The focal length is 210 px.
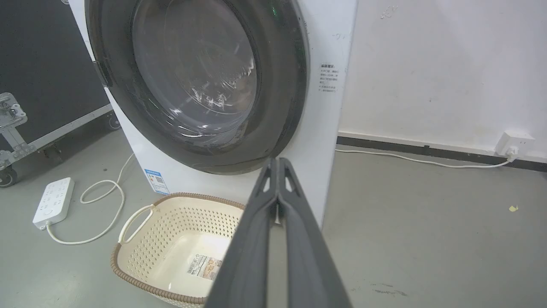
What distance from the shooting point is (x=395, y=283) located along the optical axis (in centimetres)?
51.5

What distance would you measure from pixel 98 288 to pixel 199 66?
633 mm

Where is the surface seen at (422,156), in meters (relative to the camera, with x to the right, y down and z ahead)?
(0.661, 0.019, 0.903)

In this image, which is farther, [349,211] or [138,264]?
[349,211]

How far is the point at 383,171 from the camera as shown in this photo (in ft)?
2.799

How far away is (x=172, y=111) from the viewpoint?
1.743 ft

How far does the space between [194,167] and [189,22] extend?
0.326 m

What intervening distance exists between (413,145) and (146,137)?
1.010 m

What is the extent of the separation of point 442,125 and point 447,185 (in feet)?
0.794

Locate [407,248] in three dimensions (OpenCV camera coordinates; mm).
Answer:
(388, 275, 587)

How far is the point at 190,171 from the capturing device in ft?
2.054

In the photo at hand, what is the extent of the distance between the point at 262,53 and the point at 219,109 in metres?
0.214

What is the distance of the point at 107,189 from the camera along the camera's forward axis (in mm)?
837

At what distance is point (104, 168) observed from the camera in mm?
956

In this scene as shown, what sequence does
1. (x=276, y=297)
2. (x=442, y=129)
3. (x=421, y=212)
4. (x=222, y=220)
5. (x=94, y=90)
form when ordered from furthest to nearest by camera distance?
(x=94, y=90)
(x=442, y=129)
(x=421, y=212)
(x=222, y=220)
(x=276, y=297)

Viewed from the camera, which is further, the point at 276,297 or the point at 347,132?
the point at 347,132

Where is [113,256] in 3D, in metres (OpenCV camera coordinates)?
(-0.345, 0.225, 0.439)

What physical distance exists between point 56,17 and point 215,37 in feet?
3.283

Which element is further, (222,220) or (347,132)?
(347,132)

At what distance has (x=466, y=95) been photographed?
2.453 feet

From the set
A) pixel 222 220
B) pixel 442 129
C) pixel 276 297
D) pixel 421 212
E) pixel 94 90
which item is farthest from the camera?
pixel 94 90

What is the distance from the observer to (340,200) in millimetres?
746

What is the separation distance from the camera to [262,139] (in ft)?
1.372
